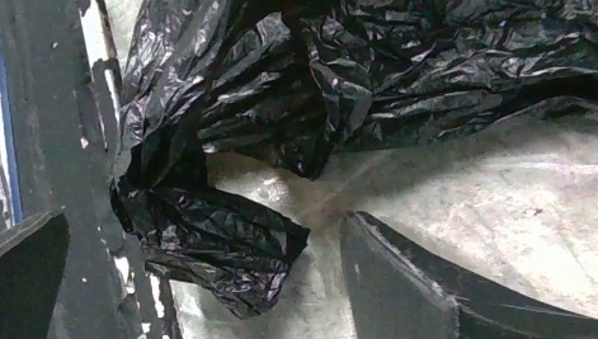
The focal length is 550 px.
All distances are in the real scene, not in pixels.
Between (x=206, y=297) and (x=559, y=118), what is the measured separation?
11.1 centimetres

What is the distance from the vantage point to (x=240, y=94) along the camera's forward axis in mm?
141

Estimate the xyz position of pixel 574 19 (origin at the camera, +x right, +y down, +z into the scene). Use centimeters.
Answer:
(6.6, -3.7, 14.2)

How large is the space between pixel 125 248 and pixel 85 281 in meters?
0.021

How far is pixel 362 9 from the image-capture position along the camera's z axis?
0.147 metres

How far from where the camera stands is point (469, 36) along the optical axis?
0.145 metres

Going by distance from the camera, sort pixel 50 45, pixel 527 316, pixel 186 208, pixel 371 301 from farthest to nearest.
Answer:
1. pixel 50 45
2. pixel 186 208
3. pixel 371 301
4. pixel 527 316

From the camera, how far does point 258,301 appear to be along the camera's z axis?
15.0 centimetres

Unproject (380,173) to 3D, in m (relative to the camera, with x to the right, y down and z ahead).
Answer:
(0.022, 0.001, 0.159)

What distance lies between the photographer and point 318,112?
5.84 inches

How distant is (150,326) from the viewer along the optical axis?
0.588ft

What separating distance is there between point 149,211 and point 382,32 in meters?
0.077

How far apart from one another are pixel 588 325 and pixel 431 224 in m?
0.074

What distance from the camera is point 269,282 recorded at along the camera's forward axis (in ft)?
0.486

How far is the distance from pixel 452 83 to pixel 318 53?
3.4 centimetres

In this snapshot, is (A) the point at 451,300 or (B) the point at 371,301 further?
(B) the point at 371,301

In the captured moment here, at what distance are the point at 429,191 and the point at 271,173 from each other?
0.048 meters

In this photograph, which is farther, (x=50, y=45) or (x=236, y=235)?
(x=50, y=45)

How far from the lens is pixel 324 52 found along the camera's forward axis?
0.141 m

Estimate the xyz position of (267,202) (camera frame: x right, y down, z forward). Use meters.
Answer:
(-0.010, 0.010, 0.172)

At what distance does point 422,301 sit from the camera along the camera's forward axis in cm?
9.2

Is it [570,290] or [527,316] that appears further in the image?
[570,290]

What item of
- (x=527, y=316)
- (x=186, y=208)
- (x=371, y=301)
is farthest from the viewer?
(x=186, y=208)
